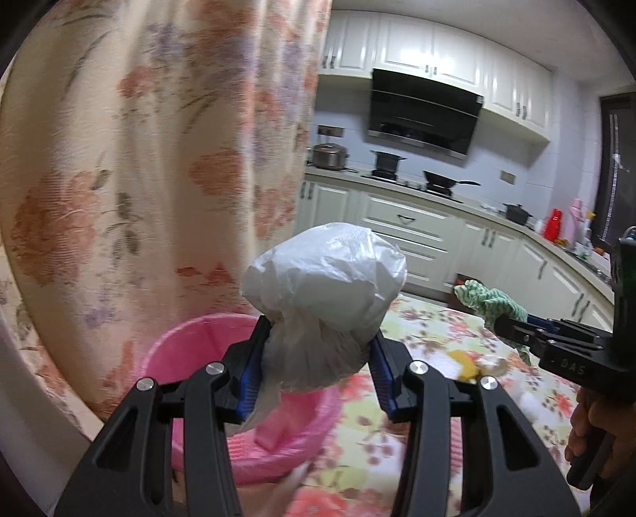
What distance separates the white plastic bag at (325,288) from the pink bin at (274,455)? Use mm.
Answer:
189 mm.
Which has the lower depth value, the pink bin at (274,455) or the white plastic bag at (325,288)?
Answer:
The white plastic bag.
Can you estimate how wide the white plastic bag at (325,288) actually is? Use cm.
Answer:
5.7 cm.
